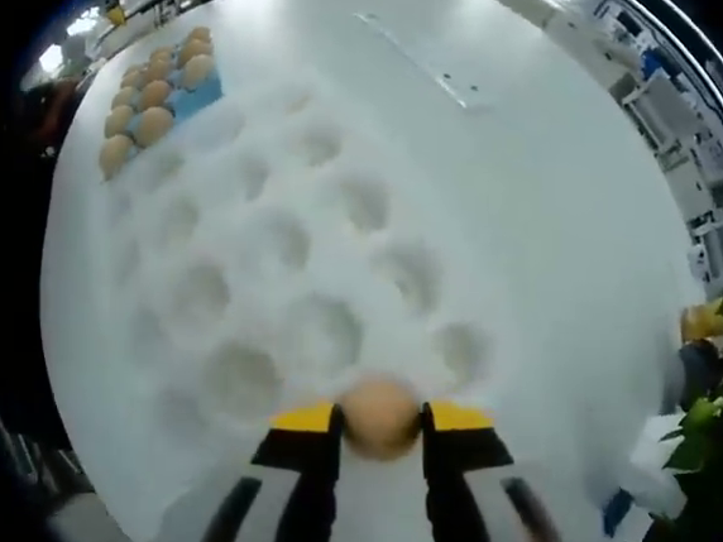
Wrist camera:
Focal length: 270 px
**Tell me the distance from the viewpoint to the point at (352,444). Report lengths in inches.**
3.7 inches

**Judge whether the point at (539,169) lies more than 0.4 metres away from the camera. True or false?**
False

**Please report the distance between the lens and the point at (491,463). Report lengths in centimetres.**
5.7 centimetres

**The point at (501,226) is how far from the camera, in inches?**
7.8 inches

